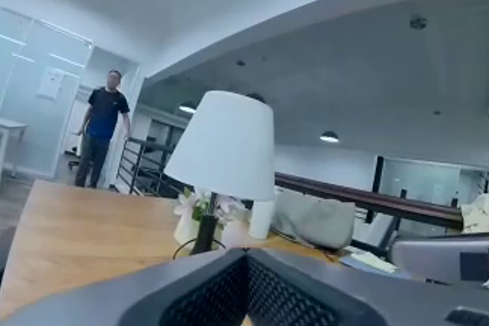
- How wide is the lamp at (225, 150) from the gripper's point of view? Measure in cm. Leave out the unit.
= 17.2
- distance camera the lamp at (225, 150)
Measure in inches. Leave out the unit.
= 14.2
